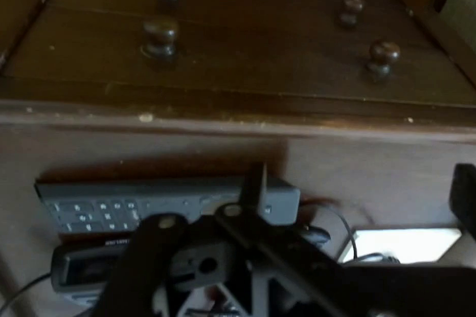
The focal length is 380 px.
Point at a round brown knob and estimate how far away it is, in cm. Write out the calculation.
Position in the image: (160, 27)
Edge pixels: (159, 57), (161, 17)
Size in the image = √((161 − 159)² + (57 − 17)²) = 40 px
True size ≈ 2.9 cm
Distance from the camera = focal length × true size ÷ size in the image = 380 × 2.9 ÷ 40 = 27.6 cm
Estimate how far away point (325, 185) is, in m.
0.317
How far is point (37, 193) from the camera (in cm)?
25.4
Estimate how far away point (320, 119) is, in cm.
23.8
